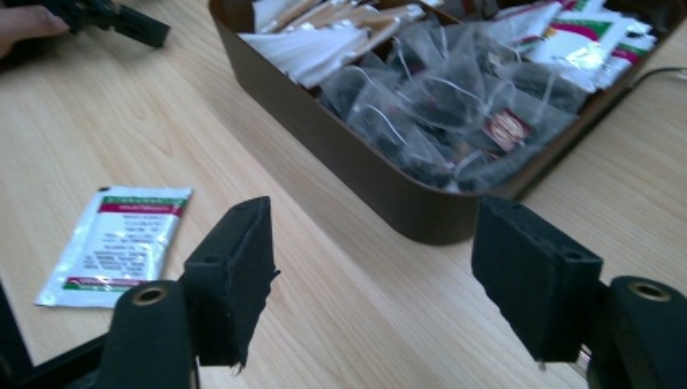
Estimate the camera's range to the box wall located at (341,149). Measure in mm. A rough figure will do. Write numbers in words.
two hundred nine millimetres
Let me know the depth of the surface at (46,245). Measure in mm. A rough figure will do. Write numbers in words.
two hundred twenty-eight millimetres
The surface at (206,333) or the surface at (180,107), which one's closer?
the surface at (206,333)
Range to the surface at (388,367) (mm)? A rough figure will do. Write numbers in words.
one hundred eighty-four millimetres
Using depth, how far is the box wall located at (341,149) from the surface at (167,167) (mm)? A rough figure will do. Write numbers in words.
one hundred thirty-five millimetres
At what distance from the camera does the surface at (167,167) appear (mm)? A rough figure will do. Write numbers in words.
two hundred fifty-five millimetres
